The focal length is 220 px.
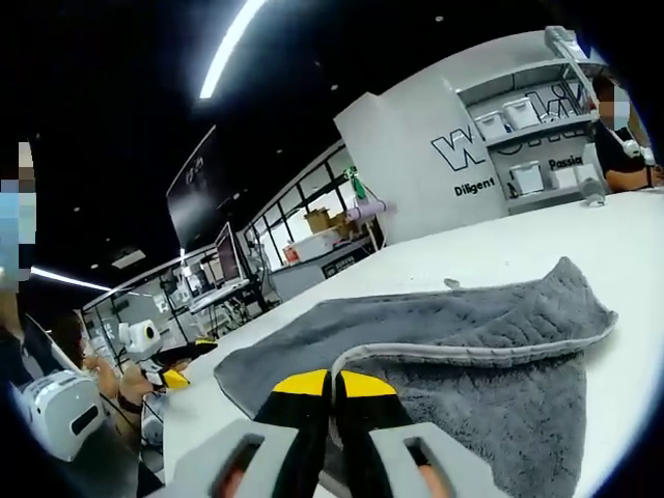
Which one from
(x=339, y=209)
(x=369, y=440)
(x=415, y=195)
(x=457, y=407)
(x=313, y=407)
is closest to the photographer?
(x=369, y=440)

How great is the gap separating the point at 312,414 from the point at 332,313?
36.2cm

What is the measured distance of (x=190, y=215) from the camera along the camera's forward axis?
0.841 m

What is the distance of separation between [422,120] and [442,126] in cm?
28.5

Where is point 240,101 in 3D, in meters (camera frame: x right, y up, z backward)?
(-1.068, 1.876, -1.752)

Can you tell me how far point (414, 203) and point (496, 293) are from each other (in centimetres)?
281.4

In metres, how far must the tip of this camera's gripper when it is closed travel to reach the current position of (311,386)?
0.044

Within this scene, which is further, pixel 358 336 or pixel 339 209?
pixel 339 209

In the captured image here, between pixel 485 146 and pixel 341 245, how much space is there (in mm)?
1996

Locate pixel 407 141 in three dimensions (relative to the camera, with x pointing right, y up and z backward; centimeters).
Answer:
(99.8, 173.1, -252.3)

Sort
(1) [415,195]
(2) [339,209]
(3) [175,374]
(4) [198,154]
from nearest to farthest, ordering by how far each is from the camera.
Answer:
(3) [175,374] < (4) [198,154] < (1) [415,195] < (2) [339,209]

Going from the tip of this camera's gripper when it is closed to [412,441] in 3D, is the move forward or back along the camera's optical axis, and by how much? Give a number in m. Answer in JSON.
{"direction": "back", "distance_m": 0.079}

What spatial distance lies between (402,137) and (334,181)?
6.031ft

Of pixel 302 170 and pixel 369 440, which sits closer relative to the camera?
pixel 369 440

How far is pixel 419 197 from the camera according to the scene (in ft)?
8.869

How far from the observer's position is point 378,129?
2.660 meters

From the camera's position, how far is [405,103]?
7.547 feet

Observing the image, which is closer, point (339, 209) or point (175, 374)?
point (175, 374)

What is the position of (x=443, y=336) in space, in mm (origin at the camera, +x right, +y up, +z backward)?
(127, -81, -223)

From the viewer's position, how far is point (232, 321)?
321.3 cm

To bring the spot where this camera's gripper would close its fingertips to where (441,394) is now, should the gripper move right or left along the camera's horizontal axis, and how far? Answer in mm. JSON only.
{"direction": "right", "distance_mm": 79}

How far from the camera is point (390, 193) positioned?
2899 millimetres

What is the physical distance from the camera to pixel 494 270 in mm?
325

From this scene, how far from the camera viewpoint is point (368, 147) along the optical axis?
2.837 m

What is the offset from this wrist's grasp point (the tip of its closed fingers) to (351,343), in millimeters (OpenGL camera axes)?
(12, -55, -171)

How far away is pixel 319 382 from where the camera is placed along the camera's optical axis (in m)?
0.093

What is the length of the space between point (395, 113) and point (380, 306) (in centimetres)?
315.2
